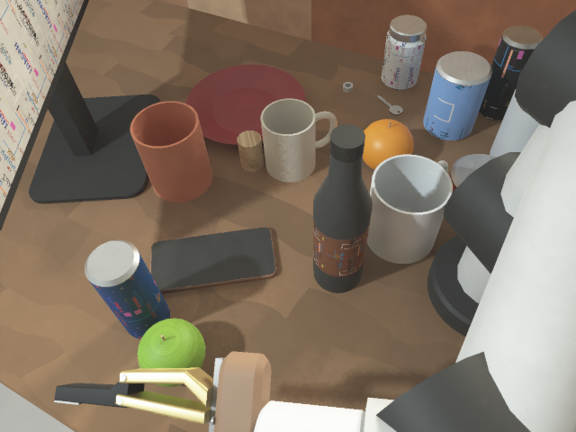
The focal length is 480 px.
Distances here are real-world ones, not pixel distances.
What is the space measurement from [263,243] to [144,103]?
0.348 meters

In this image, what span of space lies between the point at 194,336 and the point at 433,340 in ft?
0.865

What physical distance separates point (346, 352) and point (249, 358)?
24.3 centimetres

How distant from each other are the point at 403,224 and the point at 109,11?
2.604 ft

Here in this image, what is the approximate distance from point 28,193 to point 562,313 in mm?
689

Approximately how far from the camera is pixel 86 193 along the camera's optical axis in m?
0.683

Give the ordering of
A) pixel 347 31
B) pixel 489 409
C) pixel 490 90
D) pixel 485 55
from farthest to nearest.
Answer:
pixel 347 31 → pixel 485 55 → pixel 490 90 → pixel 489 409

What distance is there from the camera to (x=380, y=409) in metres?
0.290

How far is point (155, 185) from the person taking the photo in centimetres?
66.6

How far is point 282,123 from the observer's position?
69.4 cm

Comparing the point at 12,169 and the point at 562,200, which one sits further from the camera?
the point at 12,169

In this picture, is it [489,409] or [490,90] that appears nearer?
[489,409]

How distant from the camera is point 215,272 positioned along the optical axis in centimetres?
59.9

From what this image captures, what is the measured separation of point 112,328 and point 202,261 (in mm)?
131

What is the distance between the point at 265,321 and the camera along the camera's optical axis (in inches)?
22.28

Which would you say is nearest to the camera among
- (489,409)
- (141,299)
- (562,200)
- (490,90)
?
(489,409)

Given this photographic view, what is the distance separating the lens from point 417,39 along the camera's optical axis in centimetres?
72.5

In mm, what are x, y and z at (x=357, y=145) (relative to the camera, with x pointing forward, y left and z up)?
(410, -59, 60)

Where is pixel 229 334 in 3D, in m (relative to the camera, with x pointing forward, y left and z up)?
(0.559, 0.068, -0.137)

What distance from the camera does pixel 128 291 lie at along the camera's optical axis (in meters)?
0.471

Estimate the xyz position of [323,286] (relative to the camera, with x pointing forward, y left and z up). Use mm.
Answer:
(584, -43, -85)

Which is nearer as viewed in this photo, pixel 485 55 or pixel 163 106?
pixel 163 106

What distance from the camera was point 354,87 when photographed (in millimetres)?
812
